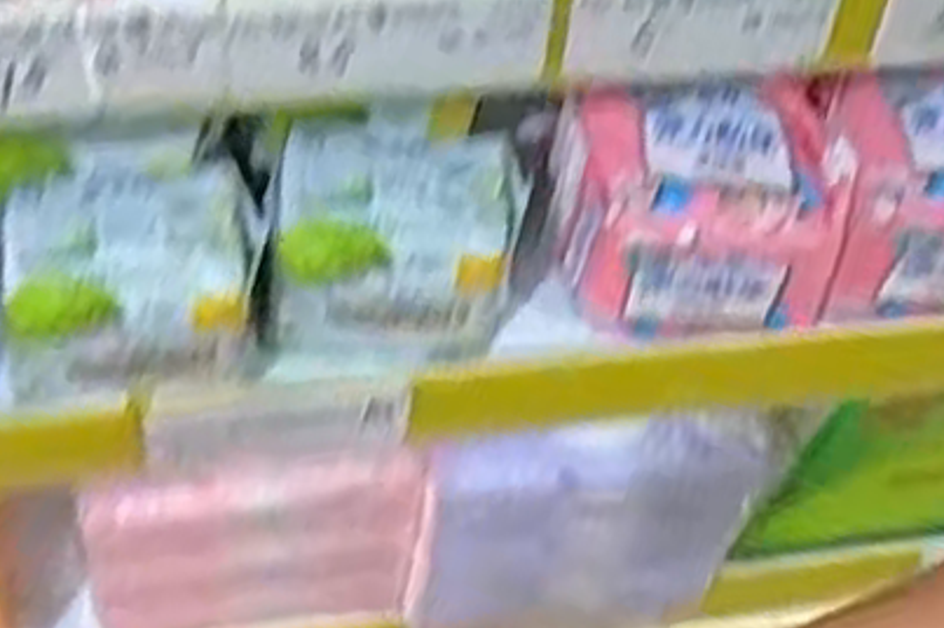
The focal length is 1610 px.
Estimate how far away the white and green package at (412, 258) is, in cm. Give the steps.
Edge pixels: (268, 218), (524, 218)
Actual size ≈ 10.8 cm
Apparent size = 524 - 268 = 256 px
Depth = focal length × actual size / apparent size = 1610 × 10.8 / 256 = 67.9 cm
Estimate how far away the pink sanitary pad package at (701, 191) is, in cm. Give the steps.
Edge pixels: (553, 207), (847, 207)
Actual size ≈ 12.8 cm
Apparent size = 847 - 553 = 294 px
Depth = focal length × actual size / apparent size = 1610 × 12.8 / 294 = 70.1 cm
